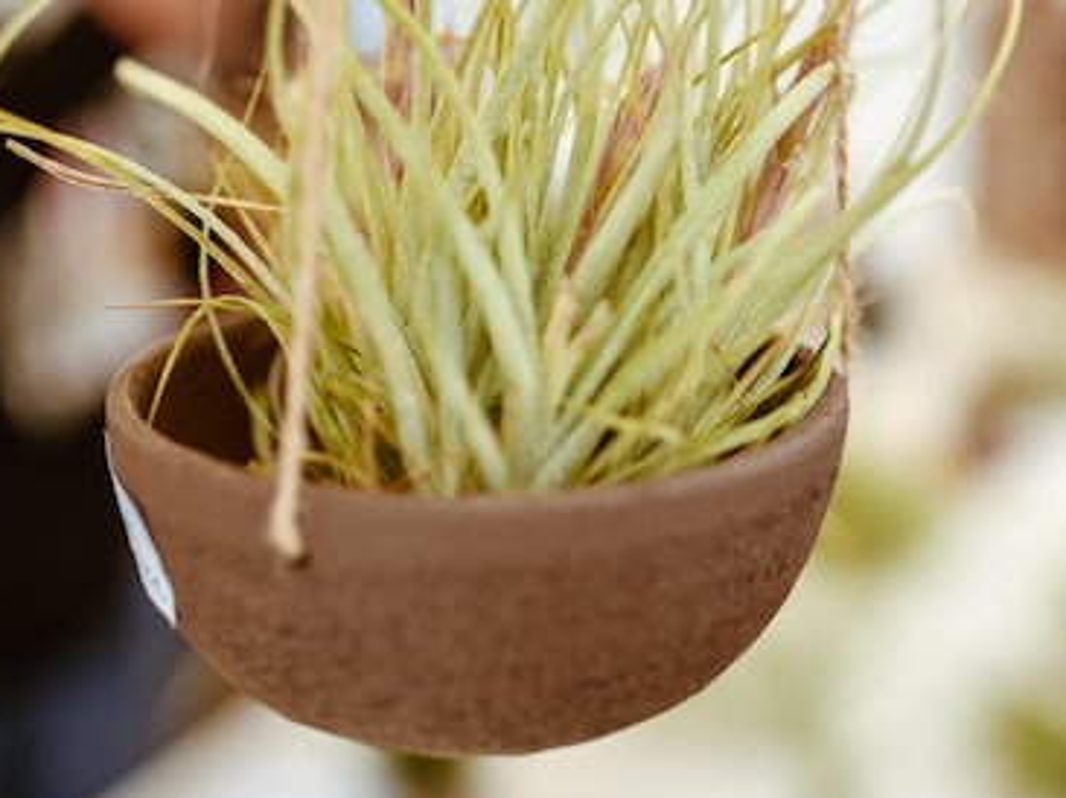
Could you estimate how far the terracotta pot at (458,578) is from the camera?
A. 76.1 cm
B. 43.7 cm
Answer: B
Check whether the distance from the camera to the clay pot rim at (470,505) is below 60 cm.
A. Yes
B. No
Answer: A
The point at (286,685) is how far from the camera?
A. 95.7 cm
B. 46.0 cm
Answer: B
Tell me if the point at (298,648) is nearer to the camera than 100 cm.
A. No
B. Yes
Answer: B
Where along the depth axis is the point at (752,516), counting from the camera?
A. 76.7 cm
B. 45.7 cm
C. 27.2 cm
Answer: B
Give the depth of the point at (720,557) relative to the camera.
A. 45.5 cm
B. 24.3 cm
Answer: A
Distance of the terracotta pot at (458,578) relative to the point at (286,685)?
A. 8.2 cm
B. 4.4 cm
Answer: B
